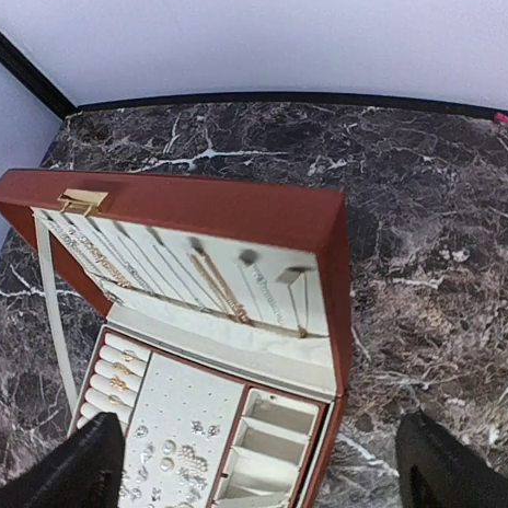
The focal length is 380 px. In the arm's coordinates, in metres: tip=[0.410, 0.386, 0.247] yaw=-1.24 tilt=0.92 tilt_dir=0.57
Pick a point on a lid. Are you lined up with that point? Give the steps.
Lid: at (229, 269)
Where the gripper would land if it went straight down: (332, 417)
Error right in the image: about -0.039 m
Error up in the image: about 0.079 m
Image right, in the arm's axes = (cos(yaw), sin(yaw)) = (cos(-1.24), sin(-1.24)) = (0.325, -0.946)
Image up, in the arm's axes = (-sin(yaw), cos(yaw)) = (0.946, 0.325)
Move = error right * image right + error up * image up = -0.039 * (0.325, -0.946) + 0.079 * (0.946, 0.325) = (0.062, 0.063) m
Target = tip + move = (0.410, 0.386) + (0.062, 0.063) = (0.472, 0.449) m
Length of the move = sqrt(0.062^2 + 0.063^2) = 0.088 m
Lined up (within 0.02 m)? 0.088 >= 0.02, so no
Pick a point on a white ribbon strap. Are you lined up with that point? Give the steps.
White ribbon strap: at (42, 231)
Where the gripper would land if it went straight down: (332, 417)
Error right in the image: about -0.182 m
Error up in the image: about 0.117 m
Image right, in the arm's axes = (cos(yaw), sin(yaw)) = (cos(-1.24), sin(-1.24)) = (0.325, -0.946)
Image up, in the arm's axes = (-sin(yaw), cos(yaw)) = (0.946, 0.325)
Move = error right * image right + error up * image up = -0.182 * (0.325, -0.946) + 0.117 * (0.946, 0.325) = (0.052, 0.210) m
Target = tip + move = (0.410, 0.386) + (0.052, 0.210) = (0.462, 0.596) m
Length of the move = sqrt(0.052^2 + 0.210^2) = 0.216 m
Lined up (within 0.02 m)? 0.216 >= 0.02, so no
